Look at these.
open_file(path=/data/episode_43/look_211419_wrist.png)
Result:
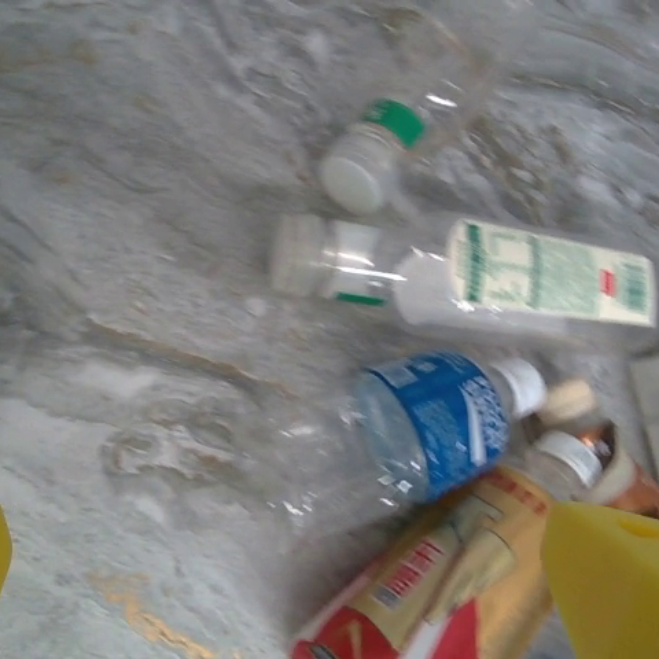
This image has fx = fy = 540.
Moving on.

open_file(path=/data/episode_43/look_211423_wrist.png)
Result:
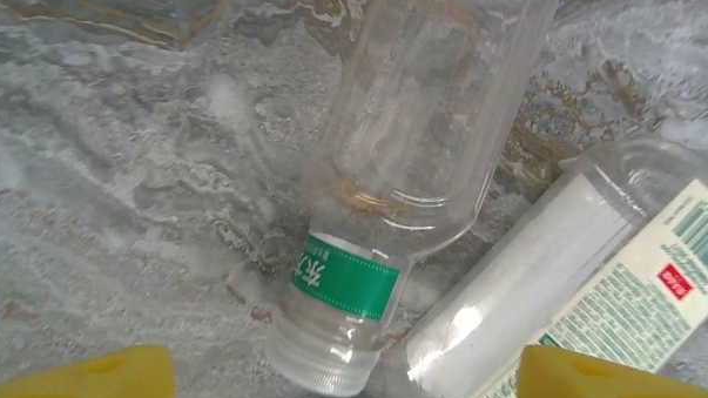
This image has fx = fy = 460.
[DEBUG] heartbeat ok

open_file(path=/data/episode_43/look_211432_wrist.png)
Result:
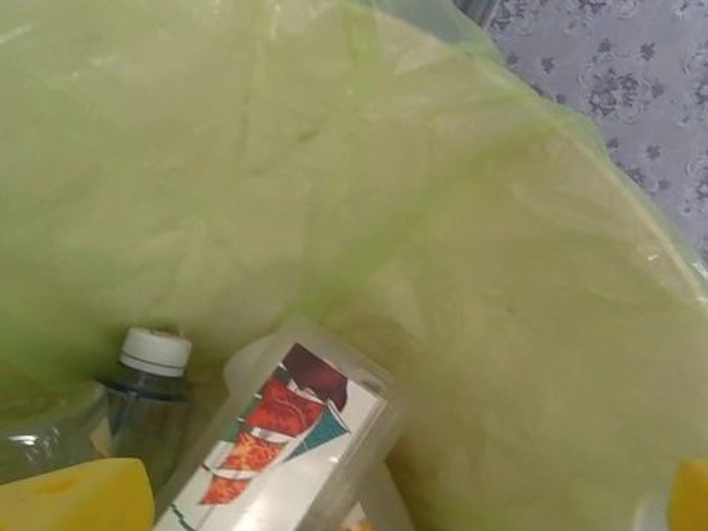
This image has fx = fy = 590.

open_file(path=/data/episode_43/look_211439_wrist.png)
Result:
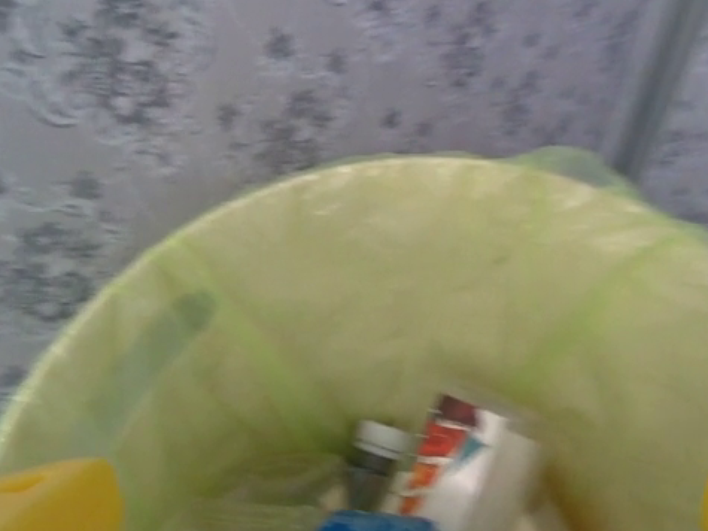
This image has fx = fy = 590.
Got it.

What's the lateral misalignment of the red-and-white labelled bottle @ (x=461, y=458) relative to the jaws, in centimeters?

Right by 2.6 centimeters.

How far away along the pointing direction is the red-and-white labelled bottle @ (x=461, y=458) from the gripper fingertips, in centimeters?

14.5 centimeters.

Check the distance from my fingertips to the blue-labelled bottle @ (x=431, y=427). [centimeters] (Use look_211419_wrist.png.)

16.5 centimeters.

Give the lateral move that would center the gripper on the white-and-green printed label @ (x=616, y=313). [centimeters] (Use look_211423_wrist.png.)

Right by 8.6 centimeters.

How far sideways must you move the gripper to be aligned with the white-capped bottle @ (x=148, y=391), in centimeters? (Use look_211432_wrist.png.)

Left by 12.7 centimeters.

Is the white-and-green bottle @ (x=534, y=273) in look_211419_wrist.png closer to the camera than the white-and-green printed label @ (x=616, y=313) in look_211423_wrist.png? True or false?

False.

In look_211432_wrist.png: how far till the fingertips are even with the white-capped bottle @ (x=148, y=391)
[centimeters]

16.2 centimeters.

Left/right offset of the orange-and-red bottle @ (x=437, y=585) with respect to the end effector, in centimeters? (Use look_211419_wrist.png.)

Right by 7.2 centimeters.

